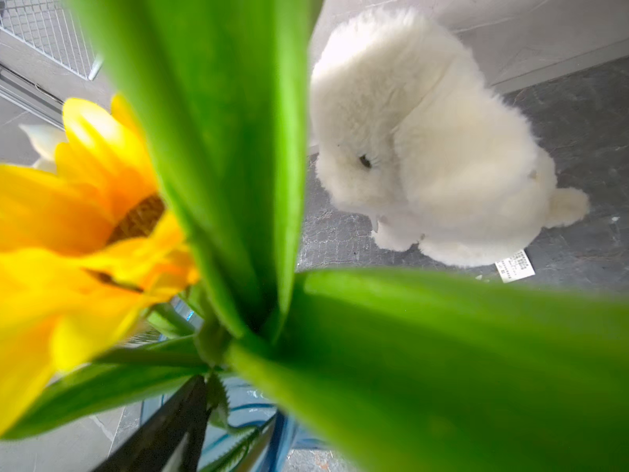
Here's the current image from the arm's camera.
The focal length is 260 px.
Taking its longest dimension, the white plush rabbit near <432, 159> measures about 21.8 centimeters.
